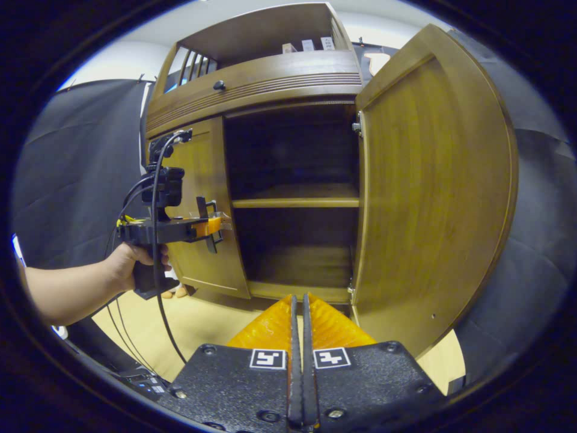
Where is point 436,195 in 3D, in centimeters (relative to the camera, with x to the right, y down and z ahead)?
(9.5, -1.6, 9.7)

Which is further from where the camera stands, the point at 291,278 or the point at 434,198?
the point at 291,278

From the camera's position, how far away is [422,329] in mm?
93

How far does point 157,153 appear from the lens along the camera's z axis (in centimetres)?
22.2

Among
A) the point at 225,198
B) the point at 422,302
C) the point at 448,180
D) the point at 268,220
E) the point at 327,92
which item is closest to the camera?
the point at 448,180

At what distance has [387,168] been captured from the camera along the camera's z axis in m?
0.179

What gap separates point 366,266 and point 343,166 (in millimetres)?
368

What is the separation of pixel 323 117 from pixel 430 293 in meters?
0.449

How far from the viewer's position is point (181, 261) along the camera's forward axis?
47.2 cm

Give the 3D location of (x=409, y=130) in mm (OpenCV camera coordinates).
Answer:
(96, -79, 117)

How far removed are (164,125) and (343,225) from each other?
63.7 centimetres

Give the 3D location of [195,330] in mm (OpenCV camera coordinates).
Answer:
(-259, 347, 390)

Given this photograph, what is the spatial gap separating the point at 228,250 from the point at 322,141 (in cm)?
42.6

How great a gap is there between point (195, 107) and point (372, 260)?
0.455 meters

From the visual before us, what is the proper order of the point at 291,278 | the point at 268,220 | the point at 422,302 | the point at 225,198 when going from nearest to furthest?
the point at 422,302, the point at 225,198, the point at 291,278, the point at 268,220

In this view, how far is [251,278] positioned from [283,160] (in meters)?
0.404

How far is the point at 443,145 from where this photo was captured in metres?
0.079

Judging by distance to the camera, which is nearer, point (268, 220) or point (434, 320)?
point (434, 320)

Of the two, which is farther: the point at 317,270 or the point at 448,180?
the point at 317,270

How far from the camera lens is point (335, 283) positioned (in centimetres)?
46.5

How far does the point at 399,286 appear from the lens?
15.2 centimetres

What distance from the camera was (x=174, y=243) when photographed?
1.476 ft

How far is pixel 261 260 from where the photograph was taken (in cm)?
61.0
